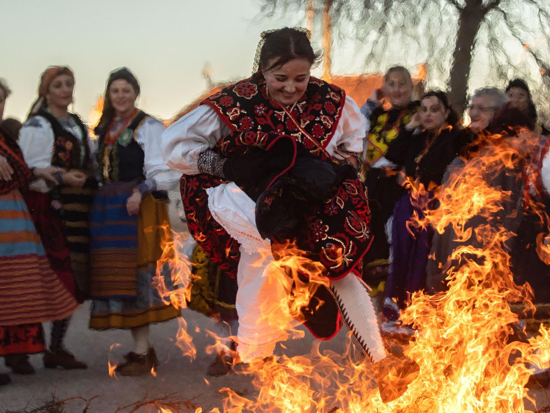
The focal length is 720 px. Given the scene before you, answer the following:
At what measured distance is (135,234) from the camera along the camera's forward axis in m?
5.18

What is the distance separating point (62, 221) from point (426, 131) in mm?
2780

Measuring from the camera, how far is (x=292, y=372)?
125 inches

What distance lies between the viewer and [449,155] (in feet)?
17.2

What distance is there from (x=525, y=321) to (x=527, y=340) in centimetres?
24

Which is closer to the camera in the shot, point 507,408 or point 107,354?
point 507,408

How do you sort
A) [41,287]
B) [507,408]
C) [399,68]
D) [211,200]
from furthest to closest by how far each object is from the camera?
1. [399,68]
2. [41,287]
3. [211,200]
4. [507,408]

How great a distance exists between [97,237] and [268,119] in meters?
2.38

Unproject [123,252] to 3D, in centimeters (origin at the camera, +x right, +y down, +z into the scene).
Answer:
(-108, 33, 514)

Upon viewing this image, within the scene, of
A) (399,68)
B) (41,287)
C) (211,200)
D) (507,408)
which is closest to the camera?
(507,408)

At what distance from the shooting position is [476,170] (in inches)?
194

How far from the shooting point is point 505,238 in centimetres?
467

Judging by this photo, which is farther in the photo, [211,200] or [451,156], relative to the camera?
[451,156]

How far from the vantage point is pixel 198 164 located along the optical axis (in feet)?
11.0

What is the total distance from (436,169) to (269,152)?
2.45 meters

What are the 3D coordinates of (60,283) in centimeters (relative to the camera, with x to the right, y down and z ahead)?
(-147, 53, 497)

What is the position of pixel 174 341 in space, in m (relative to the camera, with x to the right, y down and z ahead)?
(-0.84, 1.12, 6.03)

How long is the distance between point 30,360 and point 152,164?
180 cm

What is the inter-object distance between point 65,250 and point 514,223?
3096 mm

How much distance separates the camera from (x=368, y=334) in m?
3.16

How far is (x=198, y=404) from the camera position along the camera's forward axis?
13.7ft

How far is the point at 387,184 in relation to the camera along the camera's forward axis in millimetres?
5748
